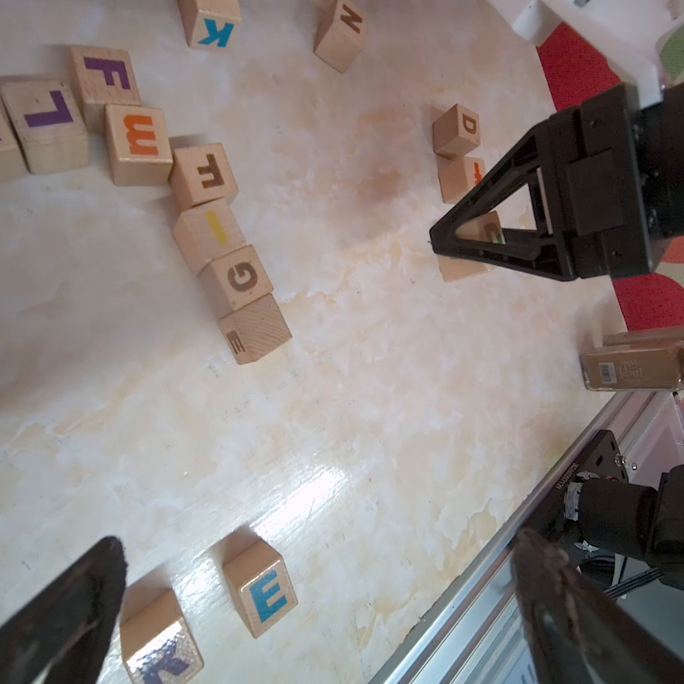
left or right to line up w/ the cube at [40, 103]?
left
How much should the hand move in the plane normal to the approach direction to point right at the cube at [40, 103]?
132 millimeters left; 98 millimeters up
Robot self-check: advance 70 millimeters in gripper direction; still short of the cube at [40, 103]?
yes
